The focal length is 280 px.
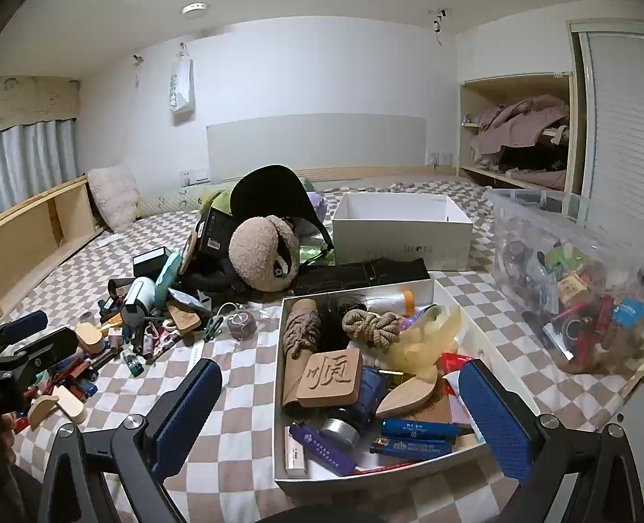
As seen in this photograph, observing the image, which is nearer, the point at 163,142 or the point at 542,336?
the point at 542,336

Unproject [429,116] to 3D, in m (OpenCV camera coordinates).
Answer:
(0.588, -0.827, 1.354)

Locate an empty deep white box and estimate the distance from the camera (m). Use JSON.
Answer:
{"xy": [401, 231], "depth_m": 0.572}

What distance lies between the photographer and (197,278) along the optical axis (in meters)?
0.523

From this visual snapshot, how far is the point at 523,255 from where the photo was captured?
16.11 inches

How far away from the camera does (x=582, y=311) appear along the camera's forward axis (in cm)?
25.0

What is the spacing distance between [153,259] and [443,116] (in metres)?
1.568

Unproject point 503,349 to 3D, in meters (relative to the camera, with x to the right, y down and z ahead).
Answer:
(0.271, 0.130, 0.342)

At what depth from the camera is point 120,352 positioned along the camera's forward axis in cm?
41.4

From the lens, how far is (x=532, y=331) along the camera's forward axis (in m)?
0.369

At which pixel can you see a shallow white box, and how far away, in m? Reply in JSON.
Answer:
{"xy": [281, 368], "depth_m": 0.332}

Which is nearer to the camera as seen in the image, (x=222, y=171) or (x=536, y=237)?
(x=536, y=237)

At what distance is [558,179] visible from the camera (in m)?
0.859

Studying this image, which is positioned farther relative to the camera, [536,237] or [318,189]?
[318,189]

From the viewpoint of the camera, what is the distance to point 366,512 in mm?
181

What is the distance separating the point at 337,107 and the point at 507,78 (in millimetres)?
872

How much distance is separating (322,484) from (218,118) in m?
1.483

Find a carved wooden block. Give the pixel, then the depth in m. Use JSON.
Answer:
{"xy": [332, 377], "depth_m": 0.279}

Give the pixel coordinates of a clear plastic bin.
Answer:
[581,282]

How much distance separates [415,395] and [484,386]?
219mm

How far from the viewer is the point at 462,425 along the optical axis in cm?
22.7
